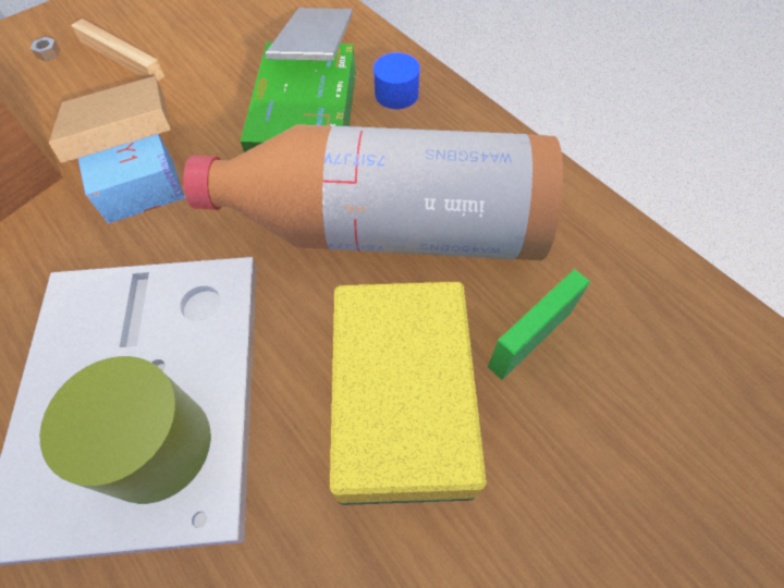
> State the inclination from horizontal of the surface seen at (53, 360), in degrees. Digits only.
0
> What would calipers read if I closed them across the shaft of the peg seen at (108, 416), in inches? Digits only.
2.1
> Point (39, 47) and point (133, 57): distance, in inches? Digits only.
3.5
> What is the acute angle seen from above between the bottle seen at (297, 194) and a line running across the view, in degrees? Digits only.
4
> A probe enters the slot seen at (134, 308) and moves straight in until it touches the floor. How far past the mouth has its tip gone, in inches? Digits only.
0.3
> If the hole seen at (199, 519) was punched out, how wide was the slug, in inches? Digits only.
0.3
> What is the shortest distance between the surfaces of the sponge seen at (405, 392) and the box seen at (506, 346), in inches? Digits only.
0.5
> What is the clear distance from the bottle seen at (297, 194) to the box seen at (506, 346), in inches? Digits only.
0.6
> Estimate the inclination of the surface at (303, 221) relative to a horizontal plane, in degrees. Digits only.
71
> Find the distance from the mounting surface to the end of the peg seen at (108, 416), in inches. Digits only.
1.9
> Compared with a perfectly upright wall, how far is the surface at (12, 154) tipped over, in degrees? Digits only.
0
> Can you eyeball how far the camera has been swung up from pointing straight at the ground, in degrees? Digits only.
29
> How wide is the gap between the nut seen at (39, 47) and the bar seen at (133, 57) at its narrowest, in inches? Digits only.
0.6
